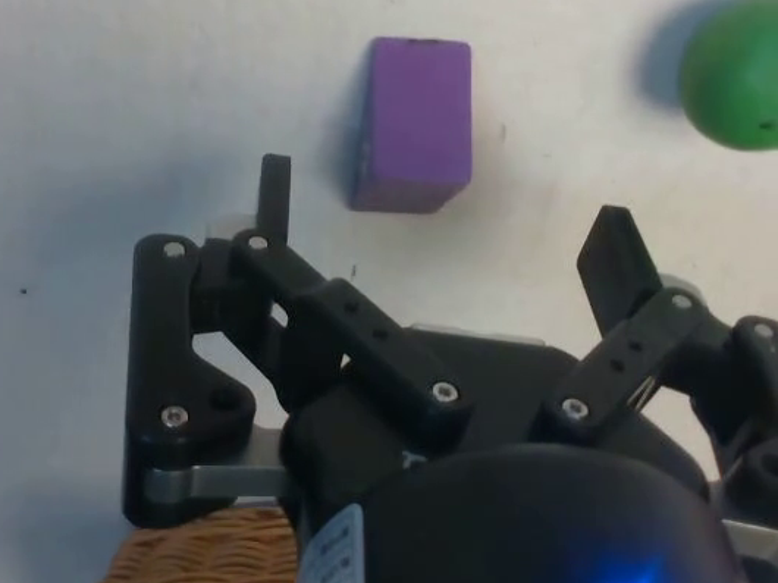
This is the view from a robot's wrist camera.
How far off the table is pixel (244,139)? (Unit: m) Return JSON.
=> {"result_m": 0.000}
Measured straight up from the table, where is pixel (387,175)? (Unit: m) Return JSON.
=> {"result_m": 0.031}
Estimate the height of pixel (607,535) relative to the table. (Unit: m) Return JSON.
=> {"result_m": 0.183}
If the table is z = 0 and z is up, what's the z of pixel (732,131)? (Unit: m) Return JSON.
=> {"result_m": 0.034}
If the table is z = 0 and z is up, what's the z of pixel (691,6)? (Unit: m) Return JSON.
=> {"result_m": 0.000}
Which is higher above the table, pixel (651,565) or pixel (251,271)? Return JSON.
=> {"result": "pixel (651,565)"}
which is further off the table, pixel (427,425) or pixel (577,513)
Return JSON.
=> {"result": "pixel (577,513)"}
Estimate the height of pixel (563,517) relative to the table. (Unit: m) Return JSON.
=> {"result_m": 0.181}
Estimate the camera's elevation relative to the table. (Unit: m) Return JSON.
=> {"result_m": 0.249}
